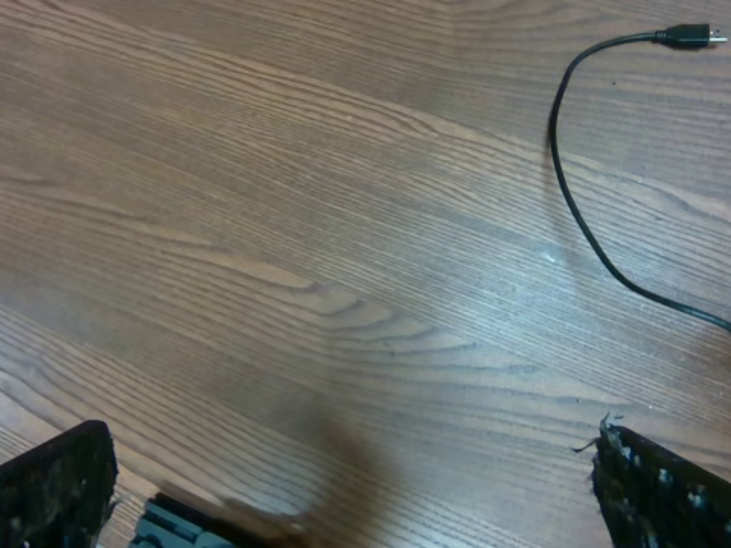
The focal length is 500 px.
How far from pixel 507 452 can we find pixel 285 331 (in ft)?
0.636

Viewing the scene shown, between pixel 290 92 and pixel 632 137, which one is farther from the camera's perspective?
pixel 290 92

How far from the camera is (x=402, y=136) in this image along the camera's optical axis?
1.335 ft

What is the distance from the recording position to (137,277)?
42.2 cm

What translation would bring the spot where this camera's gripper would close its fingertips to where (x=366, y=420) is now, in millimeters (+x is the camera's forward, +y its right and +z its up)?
(288, 3, -80)

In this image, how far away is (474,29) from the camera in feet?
1.344

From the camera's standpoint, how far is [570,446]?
36.2cm

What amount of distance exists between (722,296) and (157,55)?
0.506m

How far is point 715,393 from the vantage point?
354 mm

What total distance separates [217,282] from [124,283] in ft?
0.279

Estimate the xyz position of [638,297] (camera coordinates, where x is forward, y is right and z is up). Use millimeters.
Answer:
(369, 203, -18)

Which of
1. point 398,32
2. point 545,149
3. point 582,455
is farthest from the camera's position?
point 398,32

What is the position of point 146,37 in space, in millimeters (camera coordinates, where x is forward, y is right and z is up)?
(450, -201, 218)

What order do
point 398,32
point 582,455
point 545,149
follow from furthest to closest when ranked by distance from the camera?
point 398,32 > point 545,149 > point 582,455

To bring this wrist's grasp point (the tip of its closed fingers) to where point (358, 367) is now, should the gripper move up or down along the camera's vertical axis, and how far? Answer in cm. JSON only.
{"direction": "down", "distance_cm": 3.9}

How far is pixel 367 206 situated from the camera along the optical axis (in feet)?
1.324

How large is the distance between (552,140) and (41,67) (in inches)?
18.45

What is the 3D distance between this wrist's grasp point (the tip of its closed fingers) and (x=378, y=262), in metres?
0.305

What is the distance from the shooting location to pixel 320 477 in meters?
0.382

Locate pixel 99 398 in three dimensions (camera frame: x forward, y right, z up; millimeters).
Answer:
(413, -225, -105)

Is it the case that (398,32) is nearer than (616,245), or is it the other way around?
(616,245)

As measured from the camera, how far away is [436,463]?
373 millimetres

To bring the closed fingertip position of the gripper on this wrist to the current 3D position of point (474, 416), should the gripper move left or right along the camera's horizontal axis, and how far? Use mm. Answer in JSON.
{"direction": "right", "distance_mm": 84}

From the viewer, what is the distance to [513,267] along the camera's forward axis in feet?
1.255

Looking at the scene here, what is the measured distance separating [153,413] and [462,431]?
0.823 ft

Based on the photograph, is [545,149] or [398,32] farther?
[398,32]

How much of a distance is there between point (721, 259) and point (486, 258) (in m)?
0.169
